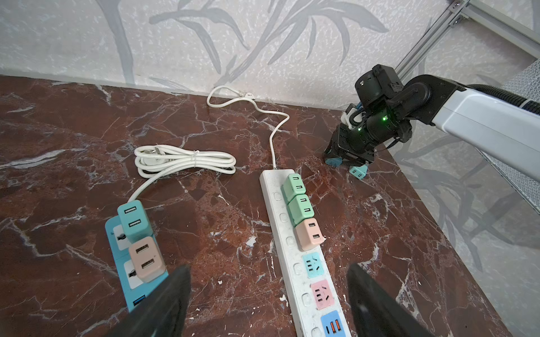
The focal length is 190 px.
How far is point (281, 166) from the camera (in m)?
0.469
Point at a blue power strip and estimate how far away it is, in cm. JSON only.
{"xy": [135, 294], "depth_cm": 23.5}
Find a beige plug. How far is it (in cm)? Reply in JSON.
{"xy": [147, 259], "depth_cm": 22.1}
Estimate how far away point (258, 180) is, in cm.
42.2
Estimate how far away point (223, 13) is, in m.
0.412
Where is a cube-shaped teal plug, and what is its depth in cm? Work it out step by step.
Location: (132, 213)
Opposite edges: (127, 203), (141, 238)
Size in the image = √((141 - 127)² + (238 - 203)²) = 38 px
True size ≈ 4.7 cm
Depth = focal length × true size / size in the image = 190 × 4.7 / 38 = 23.5 cm
